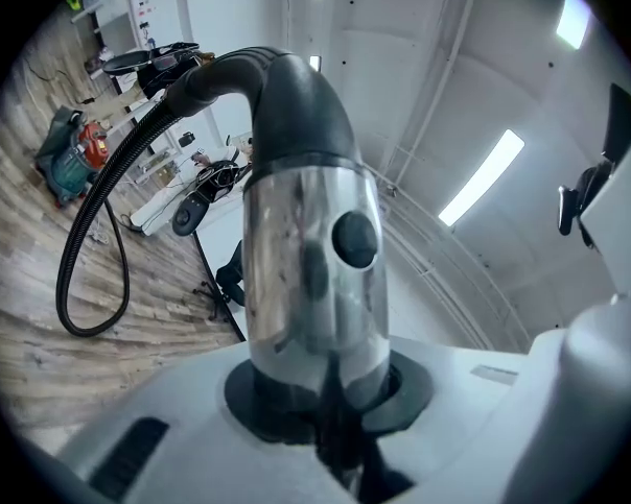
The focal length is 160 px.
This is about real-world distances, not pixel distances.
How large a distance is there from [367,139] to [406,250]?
2082mm

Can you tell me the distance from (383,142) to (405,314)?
2.908 m

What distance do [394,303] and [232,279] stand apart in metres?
2.511

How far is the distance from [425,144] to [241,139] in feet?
12.015

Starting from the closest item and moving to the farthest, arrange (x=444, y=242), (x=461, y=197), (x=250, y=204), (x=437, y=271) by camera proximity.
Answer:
(x=250, y=204) < (x=461, y=197) < (x=437, y=271) < (x=444, y=242)

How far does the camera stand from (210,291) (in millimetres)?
2125

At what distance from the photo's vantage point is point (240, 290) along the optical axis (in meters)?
2.118

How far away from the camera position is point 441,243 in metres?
2.264

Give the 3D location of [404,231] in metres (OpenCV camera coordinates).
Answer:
(1.606, -0.377, 2.596)

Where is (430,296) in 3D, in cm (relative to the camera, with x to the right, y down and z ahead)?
(210.6, 82.9, 243.7)

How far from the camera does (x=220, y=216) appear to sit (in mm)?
3036

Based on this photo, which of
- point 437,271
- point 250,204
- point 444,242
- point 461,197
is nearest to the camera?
point 250,204

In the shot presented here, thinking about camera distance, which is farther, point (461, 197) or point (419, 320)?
point (419, 320)

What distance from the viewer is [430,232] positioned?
2.318 meters

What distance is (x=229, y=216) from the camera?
3036mm

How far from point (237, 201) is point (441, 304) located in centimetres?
456.0

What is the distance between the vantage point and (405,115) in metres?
1.576

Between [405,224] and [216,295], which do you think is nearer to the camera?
[216,295]

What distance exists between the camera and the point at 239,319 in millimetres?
2195

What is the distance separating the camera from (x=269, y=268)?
0.059m

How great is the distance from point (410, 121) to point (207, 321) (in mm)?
3730

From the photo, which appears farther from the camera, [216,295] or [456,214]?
[216,295]

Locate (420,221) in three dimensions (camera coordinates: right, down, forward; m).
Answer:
(1.802, -0.523, 2.384)
